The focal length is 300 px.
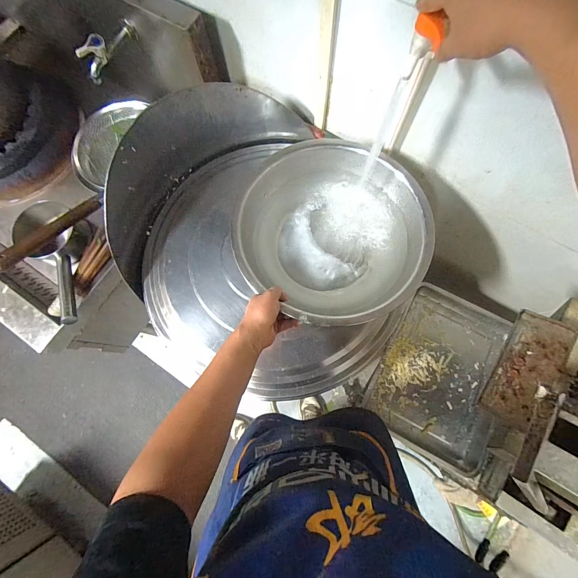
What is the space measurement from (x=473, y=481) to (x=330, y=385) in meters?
0.559

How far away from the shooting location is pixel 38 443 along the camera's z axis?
152.4 centimetres

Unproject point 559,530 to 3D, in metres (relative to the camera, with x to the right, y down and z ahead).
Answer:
(0.607, 0.543, 0.678)

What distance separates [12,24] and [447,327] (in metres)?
1.789

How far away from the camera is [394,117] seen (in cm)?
61.9

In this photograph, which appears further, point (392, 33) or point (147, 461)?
point (392, 33)

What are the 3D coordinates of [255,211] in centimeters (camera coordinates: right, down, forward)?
(-7.1, -16.4, 63.6)

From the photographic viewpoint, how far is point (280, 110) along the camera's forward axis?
70.9cm

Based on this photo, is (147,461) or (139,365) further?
(139,365)

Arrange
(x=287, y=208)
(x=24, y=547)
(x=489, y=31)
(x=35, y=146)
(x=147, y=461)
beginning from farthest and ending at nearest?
(x=24, y=547), (x=35, y=146), (x=287, y=208), (x=147, y=461), (x=489, y=31)

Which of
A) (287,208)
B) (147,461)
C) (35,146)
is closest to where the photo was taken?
(147,461)

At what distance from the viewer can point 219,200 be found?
2.476 feet

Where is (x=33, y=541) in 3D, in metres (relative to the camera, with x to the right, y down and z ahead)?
(-0.986, 0.977, 1.167)

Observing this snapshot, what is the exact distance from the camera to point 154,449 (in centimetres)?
32.8

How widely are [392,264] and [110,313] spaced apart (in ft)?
2.622

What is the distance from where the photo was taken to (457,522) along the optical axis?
132.8cm

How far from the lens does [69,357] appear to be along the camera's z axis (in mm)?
1574

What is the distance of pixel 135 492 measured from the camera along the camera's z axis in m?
0.297

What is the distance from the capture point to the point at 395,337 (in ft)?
3.028

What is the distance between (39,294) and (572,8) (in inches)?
43.27

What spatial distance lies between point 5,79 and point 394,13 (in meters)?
1.012

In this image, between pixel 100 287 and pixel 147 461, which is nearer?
pixel 147 461

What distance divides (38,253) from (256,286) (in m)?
0.686
